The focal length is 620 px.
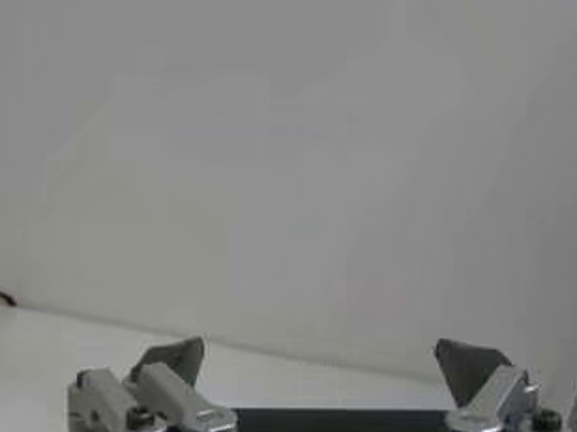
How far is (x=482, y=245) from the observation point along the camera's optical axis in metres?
0.571

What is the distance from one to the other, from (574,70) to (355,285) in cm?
27.6

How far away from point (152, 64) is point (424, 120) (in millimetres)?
266

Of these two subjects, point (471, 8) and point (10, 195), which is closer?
point (471, 8)

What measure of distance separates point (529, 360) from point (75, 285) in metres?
0.466

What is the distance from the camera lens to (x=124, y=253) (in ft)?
2.086

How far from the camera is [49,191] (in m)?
0.635

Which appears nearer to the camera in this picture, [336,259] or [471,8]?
[471,8]

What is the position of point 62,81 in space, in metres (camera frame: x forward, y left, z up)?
(0.617, 0.228, 0.136)

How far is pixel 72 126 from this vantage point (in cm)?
62.1

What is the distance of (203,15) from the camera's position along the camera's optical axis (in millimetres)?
577

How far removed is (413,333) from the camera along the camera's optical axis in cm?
60.3

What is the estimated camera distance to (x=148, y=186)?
24.22 inches

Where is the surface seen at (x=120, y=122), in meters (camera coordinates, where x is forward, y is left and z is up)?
(0.612, 0.167, 0.094)

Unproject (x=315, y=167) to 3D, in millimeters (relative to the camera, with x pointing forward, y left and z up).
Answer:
(581, -26, 46)

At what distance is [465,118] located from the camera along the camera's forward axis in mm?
546

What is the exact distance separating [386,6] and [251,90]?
0.475 feet

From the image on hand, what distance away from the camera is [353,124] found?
1.856ft

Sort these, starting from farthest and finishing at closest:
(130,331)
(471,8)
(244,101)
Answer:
(130,331)
(244,101)
(471,8)

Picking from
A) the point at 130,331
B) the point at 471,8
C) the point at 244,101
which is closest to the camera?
the point at 471,8

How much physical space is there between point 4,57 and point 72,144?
0.374ft

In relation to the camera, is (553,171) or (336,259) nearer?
(553,171)

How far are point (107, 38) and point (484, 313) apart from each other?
45.2 centimetres
